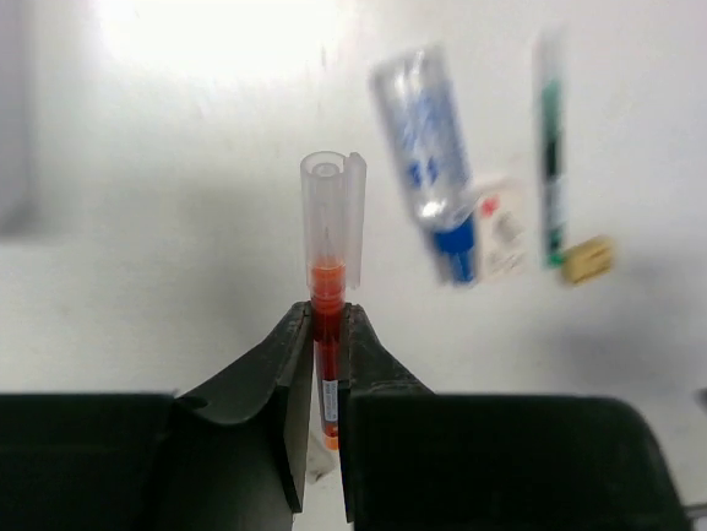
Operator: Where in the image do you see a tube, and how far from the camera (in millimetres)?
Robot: x=427, y=164, 268 mm
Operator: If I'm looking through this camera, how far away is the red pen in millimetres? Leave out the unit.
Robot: 150
